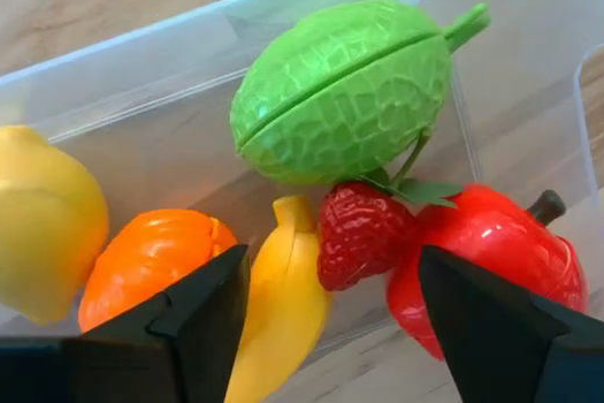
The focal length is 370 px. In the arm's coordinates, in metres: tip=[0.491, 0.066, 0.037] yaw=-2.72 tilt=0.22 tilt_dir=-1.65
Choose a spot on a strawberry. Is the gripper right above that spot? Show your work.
Strawberry: pixel (364, 233)
Where the gripper would land: (339, 258)
Gap right in the image ~ 0.008 m
Gap up in the image ~ 0.007 m
Image right, in the arm's axes = (cos(yaw), sin(yaw)) = (cos(-2.72), sin(-2.72)) = (-0.912, -0.409)
Image up, in the arm's axes = (-sin(yaw), cos(yaw)) = (0.409, -0.912)
Move = gap right * image right + gap up * image up = 0.008 * (-0.912, -0.409) + 0.007 * (0.409, -0.912) = (-0.004, -0.010) m
New position = tip + move = (0.491, 0.066) + (-0.004, -0.010) = (0.487, 0.056) m
Length of the move = sqrt((-0.004)**2 + (-0.010)**2) = 0.011 m
Lined up (within 0.02 m)? 0.011 < 0.02, so yes
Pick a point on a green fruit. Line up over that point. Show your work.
Green fruit: pixel (339, 92)
Where the gripper would land: (339, 258)
Gap right in the image ~ -0.002 m
Gap up in the image ~ 0.048 m
Image right, in the arm's axes = (cos(yaw), sin(yaw)) = (cos(-2.72), sin(-2.72)) = (-0.912, -0.409)
Image up, in the arm's axes = (-sin(yaw), cos(yaw)) = (0.409, -0.912)
Move = gap right * image right + gap up * image up = -0.002 * (-0.912, -0.409) + 0.048 * (0.409, -0.912) = (0.021, -0.043) m
New position = tip + move = (0.491, 0.066) + (0.021, -0.043) = (0.512, 0.023) m
Length of the move = sqrt(0.021**2 + (-0.043)**2) = 0.048 m
Lined up before moving (within 0.02 m)? 0.048 >= 0.02, so no
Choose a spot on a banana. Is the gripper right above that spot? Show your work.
Banana: pixel (282, 305)
Where the gripper would land: (339, 258)
Gap right in the image ~ -0.018 m
Gap up in the image ~ -0.017 m
Image right, in the arm's axes = (cos(yaw), sin(yaw)) = (cos(-2.72), sin(-2.72)) = (-0.912, -0.409)
Image up, in the arm's axes = (-sin(yaw), cos(yaw)) = (0.409, -0.912)
Move = gap right * image right + gap up * image up = -0.018 * (-0.912, -0.409) + (-0.017) * (0.409, -0.912) = (0.009, 0.023) m
New position = tip + move = (0.491, 0.066) + (0.009, 0.023) = (0.500, 0.089) m
Length of the move = sqrt(0.009**2 + 0.023**2) = 0.025 m
Lined up (within 0.02 m)? 0.025 >= 0.02, so no
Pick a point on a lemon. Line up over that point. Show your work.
Lemon: pixel (17, 219)
Where the gripper would land: (339, 258)
Gap right in the image ~ -0.092 m
Gap up in the image ~ 0.014 m
Image right, in the arm's axes = (cos(yaw), sin(yaw)) = (cos(-2.72), sin(-2.72)) = (-0.912, -0.409)
Image up, in the arm's axes = (-sin(yaw), cos(yaw)) = (0.409, -0.912)
Move = gap right * image right + gap up * image up = -0.092 * (-0.912, -0.409) + 0.014 * (0.409, -0.912) = (0.090, 0.025) m
New position = tip + move = (0.491, 0.066) + (0.090, 0.025) = (0.581, 0.091) m
Length of the move = sqrt(0.090**2 + 0.025**2) = 0.093 m
Lined up before moving (within 0.02 m)? 0.093 >= 0.02, so no
